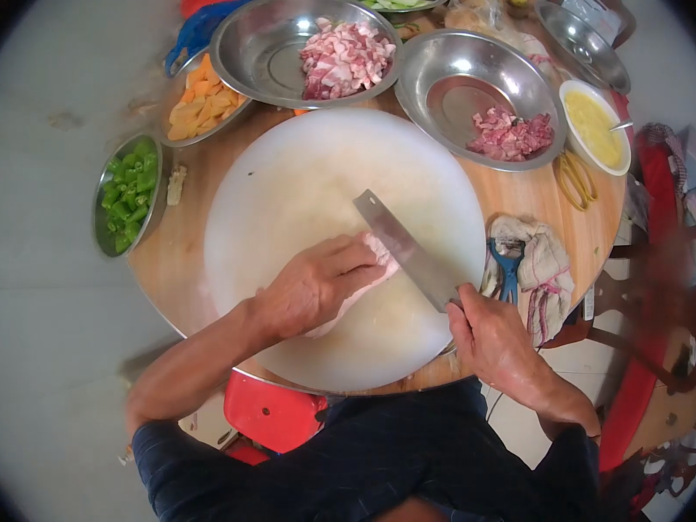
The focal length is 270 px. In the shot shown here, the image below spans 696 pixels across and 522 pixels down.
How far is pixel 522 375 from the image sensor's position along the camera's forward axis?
0.214 m

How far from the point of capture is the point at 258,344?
10.60 inches

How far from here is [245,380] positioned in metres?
0.690

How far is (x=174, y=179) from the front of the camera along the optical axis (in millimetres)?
416

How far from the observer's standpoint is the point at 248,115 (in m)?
0.444

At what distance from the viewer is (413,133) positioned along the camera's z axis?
14.12 inches

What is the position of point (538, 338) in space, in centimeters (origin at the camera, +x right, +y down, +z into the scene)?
(30.7, 12.3, 33.8)

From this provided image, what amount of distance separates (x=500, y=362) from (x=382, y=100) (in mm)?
421

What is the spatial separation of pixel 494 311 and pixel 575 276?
267mm

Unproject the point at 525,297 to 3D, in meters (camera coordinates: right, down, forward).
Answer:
(0.278, 0.057, 0.351)

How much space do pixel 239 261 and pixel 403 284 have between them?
0.242 meters

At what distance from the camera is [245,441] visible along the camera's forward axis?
94.3 cm

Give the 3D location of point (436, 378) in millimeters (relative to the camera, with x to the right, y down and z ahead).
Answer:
(135, 179, 366)

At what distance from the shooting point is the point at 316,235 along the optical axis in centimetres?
37.1

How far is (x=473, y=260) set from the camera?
0.335 m

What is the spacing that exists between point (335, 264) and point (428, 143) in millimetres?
232

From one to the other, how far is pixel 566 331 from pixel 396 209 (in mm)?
751

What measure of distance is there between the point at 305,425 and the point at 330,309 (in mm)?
604
